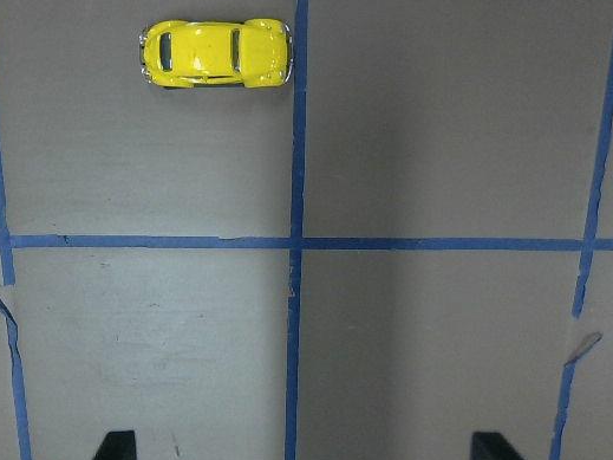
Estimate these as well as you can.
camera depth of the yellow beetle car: 0.388 m.
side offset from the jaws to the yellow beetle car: 0.064 m to the left.
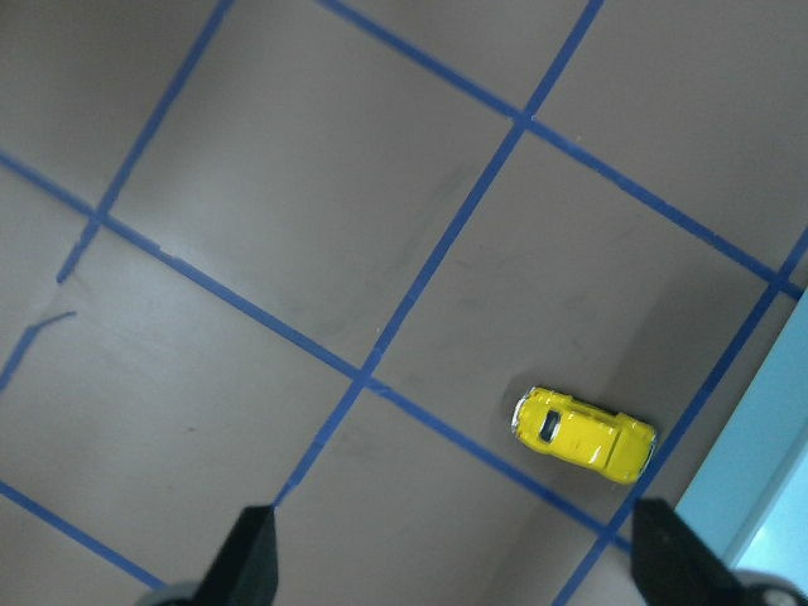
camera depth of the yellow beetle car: 0.439 m.
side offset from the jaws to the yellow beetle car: 0.106 m to the right.
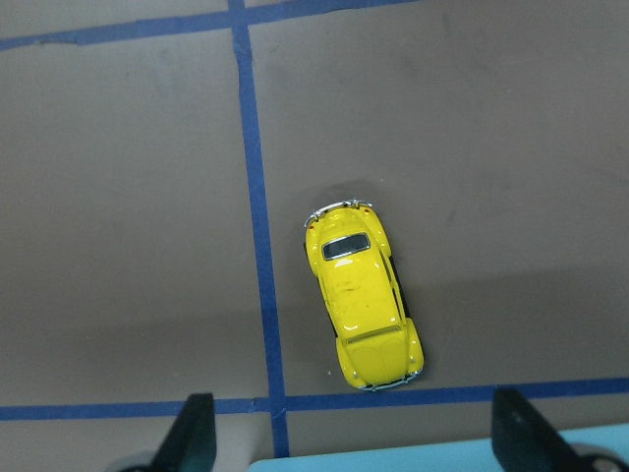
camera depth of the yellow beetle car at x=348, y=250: 0.248 m.
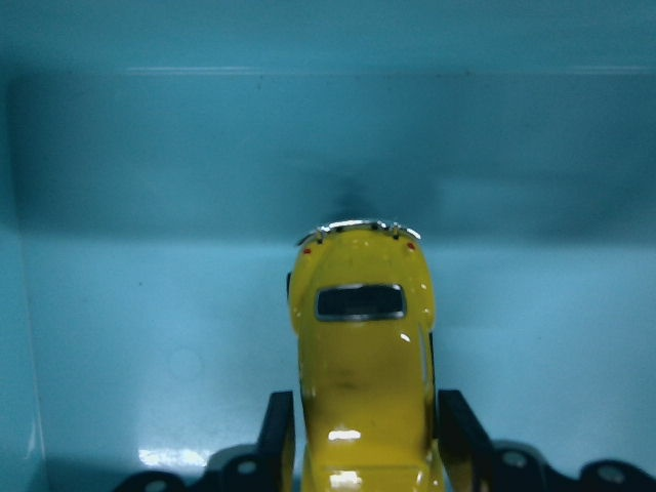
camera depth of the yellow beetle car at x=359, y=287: 0.141 m.
